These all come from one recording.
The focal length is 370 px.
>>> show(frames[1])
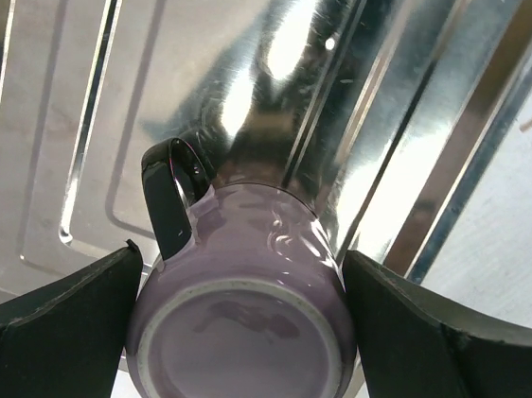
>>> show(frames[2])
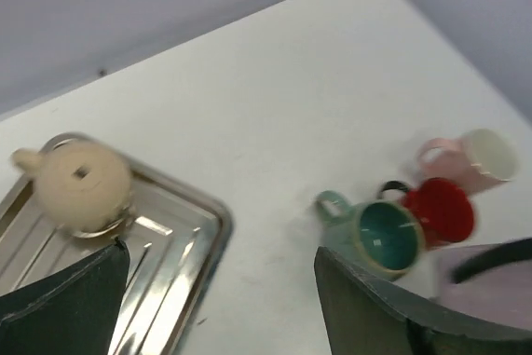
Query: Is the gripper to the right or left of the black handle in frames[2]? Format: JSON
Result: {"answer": "left"}
